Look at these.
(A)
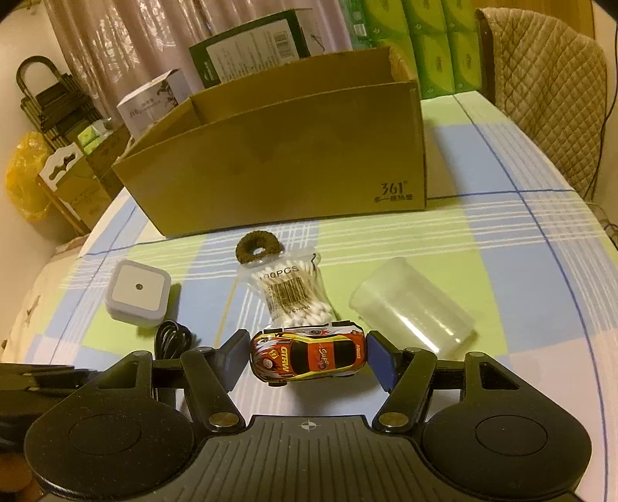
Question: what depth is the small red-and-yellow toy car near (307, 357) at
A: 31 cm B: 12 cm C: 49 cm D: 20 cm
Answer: B: 12 cm

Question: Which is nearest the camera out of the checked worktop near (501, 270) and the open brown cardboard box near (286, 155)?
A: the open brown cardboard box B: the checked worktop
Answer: B: the checked worktop

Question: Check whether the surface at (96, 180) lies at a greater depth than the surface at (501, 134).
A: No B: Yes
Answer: B: Yes

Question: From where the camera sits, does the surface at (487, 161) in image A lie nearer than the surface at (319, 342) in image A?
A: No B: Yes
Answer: A: No

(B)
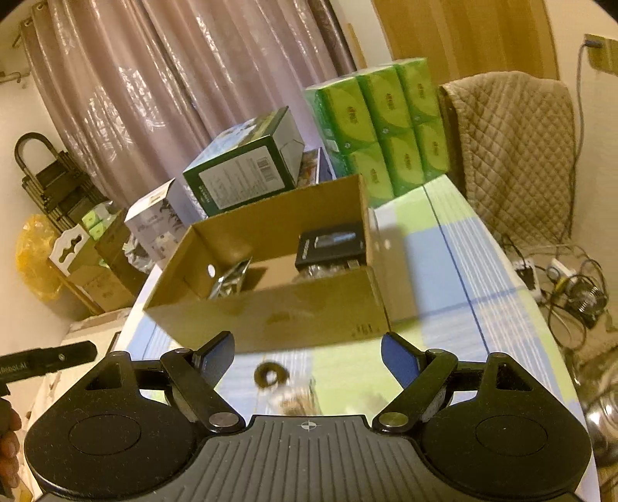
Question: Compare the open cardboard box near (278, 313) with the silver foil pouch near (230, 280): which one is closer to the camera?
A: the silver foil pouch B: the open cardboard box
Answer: B: the open cardboard box

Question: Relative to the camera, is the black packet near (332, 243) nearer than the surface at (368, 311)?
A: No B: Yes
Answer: A: No

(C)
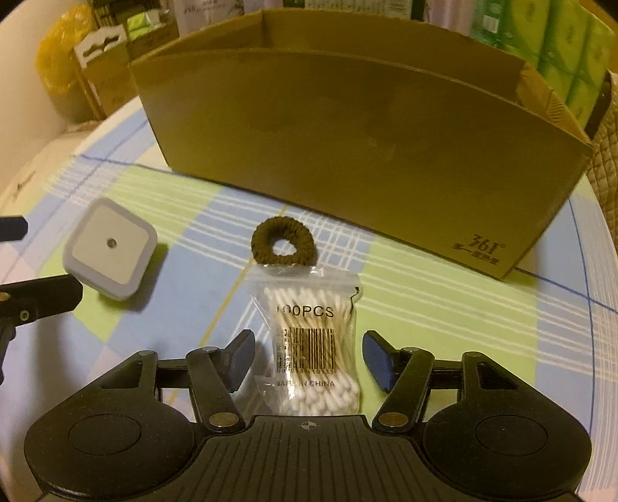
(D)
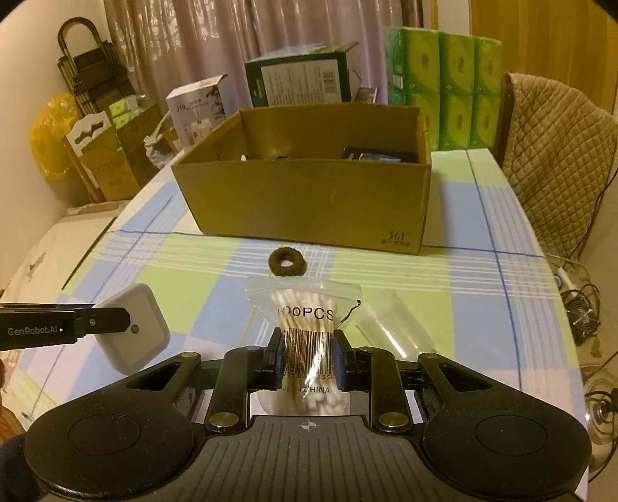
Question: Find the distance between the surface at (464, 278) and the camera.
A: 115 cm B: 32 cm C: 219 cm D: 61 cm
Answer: B: 32 cm

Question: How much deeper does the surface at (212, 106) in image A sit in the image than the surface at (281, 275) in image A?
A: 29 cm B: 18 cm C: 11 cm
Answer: B: 18 cm

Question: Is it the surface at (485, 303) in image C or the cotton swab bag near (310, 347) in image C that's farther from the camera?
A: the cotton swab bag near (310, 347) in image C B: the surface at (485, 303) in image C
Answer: B: the surface at (485, 303) in image C

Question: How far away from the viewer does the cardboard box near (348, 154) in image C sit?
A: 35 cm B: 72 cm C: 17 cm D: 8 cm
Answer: C: 17 cm

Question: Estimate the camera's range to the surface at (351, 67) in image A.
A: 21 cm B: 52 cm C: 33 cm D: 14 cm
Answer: C: 33 cm

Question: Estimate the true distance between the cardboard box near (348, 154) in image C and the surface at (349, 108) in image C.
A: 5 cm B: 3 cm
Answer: B: 3 cm

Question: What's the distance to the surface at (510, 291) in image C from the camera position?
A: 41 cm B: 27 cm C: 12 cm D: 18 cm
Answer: D: 18 cm

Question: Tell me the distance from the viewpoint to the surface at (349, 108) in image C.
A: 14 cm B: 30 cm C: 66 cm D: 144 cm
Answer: A: 14 cm

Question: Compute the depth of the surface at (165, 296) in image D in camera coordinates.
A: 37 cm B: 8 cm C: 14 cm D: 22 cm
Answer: A: 37 cm

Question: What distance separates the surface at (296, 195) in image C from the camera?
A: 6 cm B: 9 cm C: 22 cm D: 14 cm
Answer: C: 22 cm

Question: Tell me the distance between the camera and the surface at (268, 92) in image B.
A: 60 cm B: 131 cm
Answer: B: 131 cm

